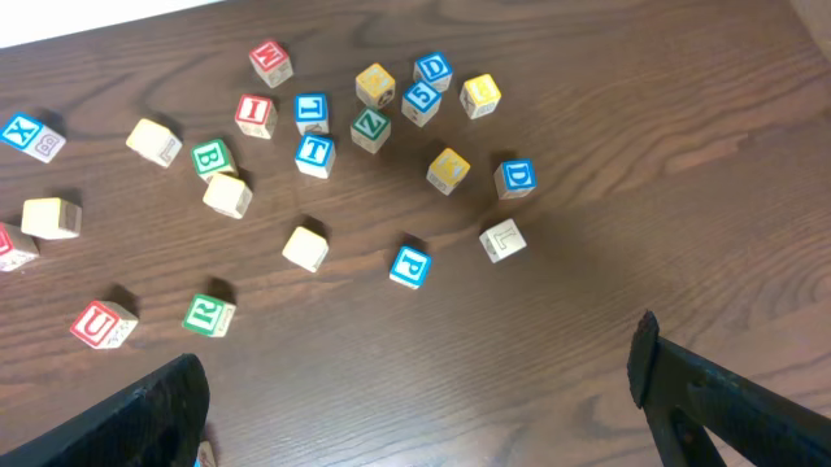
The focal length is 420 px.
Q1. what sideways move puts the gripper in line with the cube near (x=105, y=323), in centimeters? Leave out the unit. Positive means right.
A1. -26

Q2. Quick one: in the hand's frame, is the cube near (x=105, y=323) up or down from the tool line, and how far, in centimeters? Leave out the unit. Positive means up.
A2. -15

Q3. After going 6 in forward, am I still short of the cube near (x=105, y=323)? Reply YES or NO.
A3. YES

